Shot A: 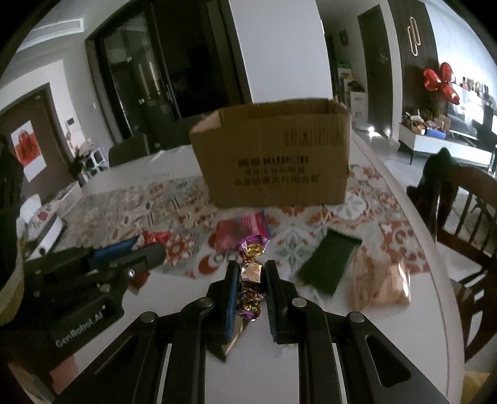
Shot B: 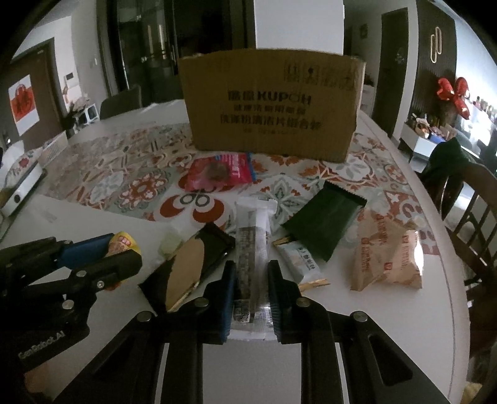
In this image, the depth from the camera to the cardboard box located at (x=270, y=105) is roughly 206 mm.
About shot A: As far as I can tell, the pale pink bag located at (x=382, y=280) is 148 mm from the camera.
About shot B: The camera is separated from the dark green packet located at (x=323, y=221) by 163 mm.
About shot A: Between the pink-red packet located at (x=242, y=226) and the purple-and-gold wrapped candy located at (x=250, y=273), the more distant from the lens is the pink-red packet.
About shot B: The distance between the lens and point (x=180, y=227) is 179 mm.
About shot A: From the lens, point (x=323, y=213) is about 287 mm away.
